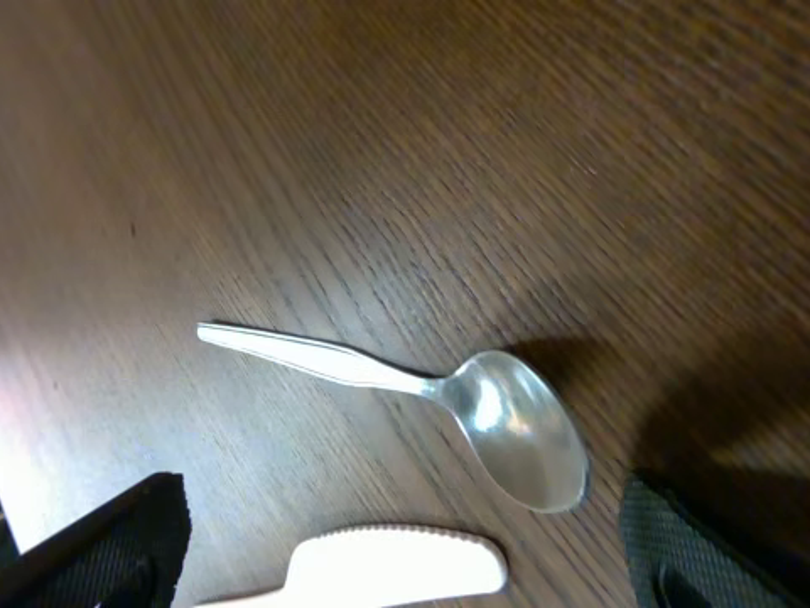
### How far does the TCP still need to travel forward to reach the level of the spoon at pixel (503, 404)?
Looks like 1.5 centimetres.

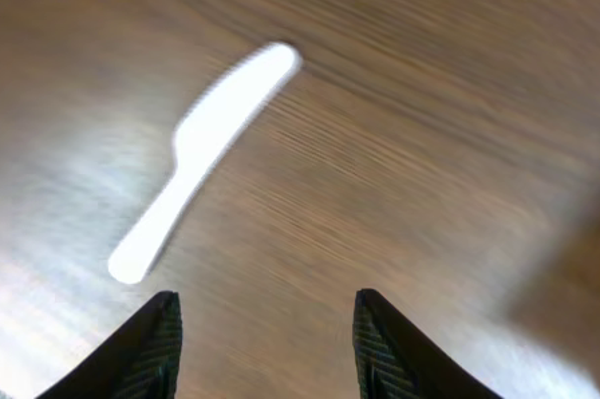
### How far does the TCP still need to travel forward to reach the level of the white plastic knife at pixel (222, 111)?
Looks like 12.0 centimetres.

